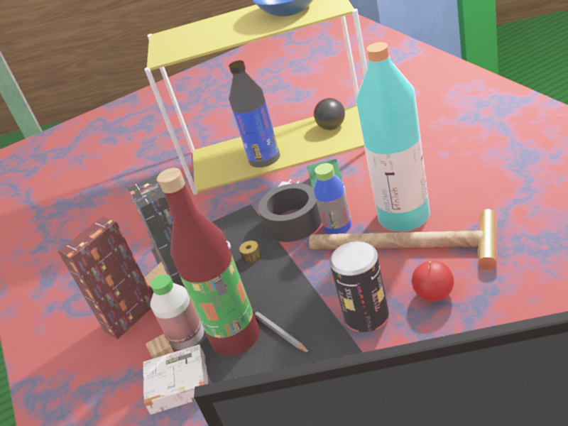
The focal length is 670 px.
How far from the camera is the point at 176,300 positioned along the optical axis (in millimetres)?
963

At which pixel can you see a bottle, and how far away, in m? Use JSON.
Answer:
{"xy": [331, 201], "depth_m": 1.092}

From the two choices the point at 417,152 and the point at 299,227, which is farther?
the point at 299,227

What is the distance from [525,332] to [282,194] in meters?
0.842

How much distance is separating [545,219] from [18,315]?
0.900 metres

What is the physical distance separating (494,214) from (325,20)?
1.456ft

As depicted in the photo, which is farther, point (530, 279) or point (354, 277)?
point (530, 279)

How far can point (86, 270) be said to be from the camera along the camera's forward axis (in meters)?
0.980

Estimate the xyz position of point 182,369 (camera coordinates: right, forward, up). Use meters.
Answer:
(-0.143, 0.940, -0.221)

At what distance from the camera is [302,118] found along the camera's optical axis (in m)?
1.480

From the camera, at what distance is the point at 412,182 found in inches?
41.32

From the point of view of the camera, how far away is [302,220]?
112.9 cm

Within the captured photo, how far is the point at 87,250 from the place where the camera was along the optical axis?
97.3 cm

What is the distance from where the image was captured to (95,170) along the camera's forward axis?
4.971ft

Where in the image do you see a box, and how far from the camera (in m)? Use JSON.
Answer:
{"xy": [173, 378], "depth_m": 0.930}

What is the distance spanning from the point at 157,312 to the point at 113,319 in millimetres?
116

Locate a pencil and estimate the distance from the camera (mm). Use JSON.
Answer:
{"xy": [279, 331], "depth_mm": 980}

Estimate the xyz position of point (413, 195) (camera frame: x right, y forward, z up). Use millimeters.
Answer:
(207, 1064, 28)

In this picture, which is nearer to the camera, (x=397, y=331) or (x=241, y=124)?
(x=397, y=331)

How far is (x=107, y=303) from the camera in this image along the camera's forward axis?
3.363ft
